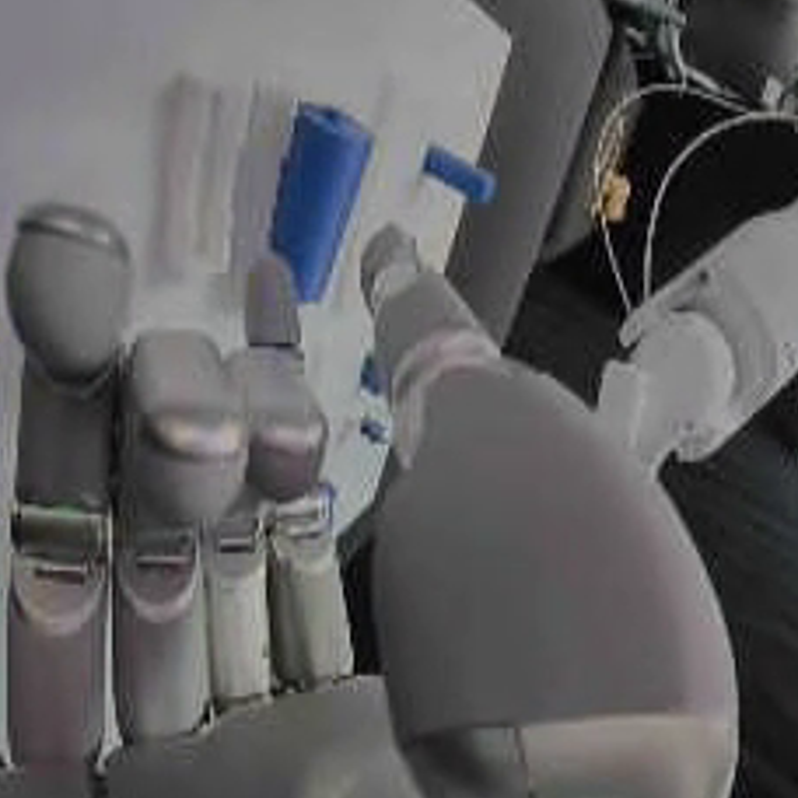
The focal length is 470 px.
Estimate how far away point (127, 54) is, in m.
0.11
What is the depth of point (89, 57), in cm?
10.6
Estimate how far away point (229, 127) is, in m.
0.15
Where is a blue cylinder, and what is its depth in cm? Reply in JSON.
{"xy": [327, 152], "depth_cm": 15.9}
